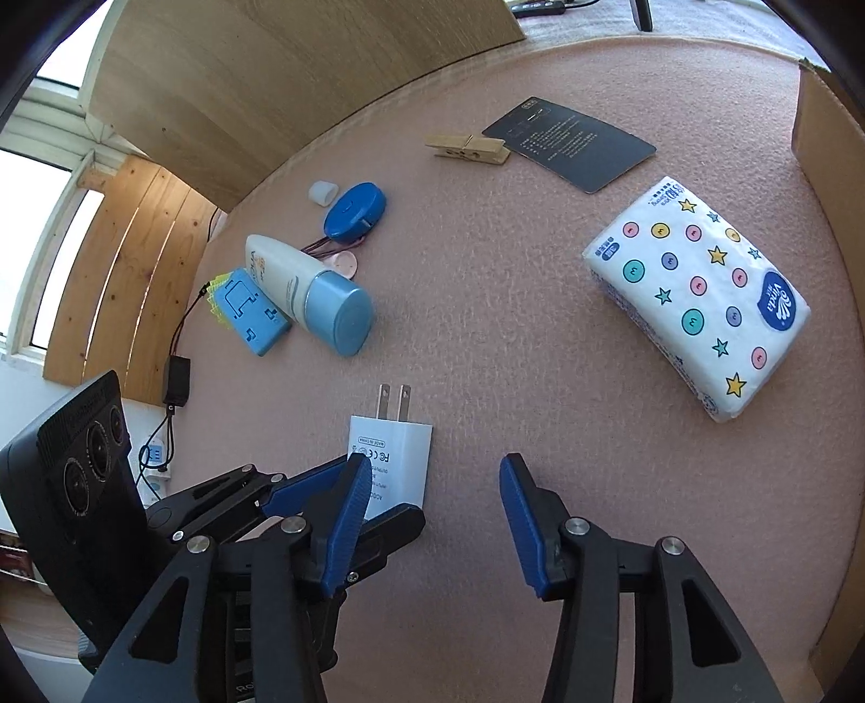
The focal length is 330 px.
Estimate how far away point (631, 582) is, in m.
0.062
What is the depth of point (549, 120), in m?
0.147
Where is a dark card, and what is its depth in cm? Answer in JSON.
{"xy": [590, 152], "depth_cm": 13.0}
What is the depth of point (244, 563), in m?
0.064
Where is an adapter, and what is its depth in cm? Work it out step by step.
Pixel: (394, 445)
Endpoints: (347, 448), (428, 456)
Size in pixels = √((428 - 347)² + (456 - 448)²) = 81 px
Physical size ≈ 3.7 cm
Depth = focal length · physical size / size in pixels = 330 · 3.7 / 81 = 15.1 cm
